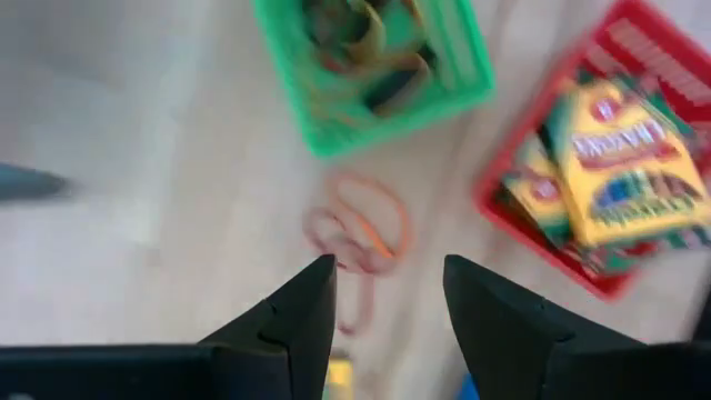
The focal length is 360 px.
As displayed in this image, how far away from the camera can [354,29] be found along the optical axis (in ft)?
0.78

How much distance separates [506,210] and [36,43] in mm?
336

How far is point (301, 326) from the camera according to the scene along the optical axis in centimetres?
6.5

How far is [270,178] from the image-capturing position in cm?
25.6

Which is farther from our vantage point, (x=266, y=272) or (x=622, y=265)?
(x=266, y=272)

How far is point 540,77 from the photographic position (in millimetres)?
262

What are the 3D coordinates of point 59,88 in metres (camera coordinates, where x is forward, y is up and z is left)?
(0.241, 0.078, 0.203)

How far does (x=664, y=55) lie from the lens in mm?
216

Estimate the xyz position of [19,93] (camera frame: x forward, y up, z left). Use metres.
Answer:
(0.239, 0.074, 0.228)

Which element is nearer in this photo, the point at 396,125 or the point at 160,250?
the point at 396,125

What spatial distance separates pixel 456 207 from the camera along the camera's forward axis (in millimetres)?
267

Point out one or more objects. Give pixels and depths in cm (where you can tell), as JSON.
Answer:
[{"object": "green tray", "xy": [372, 67], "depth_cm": 24.8}, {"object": "red tray", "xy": [531, 136]}]

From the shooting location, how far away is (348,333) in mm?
272

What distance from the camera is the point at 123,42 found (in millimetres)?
241

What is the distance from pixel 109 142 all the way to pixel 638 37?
0.35 meters

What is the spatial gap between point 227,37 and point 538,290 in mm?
295

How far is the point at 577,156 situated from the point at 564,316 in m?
0.20
